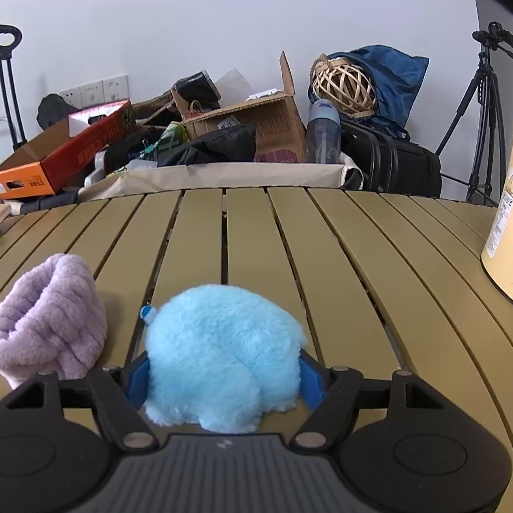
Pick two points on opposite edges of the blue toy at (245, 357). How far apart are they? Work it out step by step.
Physical size ≈ 6.2 cm
Edges: (149, 362), (299, 355)
Apparent size = √((299 − 149)² + (362 − 355)²) = 150 px
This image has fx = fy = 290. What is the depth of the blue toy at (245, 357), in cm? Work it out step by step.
Distance = focal length × physical size ÷ apparent size = 290 × 6.2 ÷ 150 = 12.0 cm
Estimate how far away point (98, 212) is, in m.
0.390
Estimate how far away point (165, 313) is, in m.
0.128
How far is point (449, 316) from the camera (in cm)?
18.9
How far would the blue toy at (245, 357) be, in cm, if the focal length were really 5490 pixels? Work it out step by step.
Distance = focal length × physical size ÷ apparent size = 5490 × 6.2 ÷ 150 = 226.9 cm
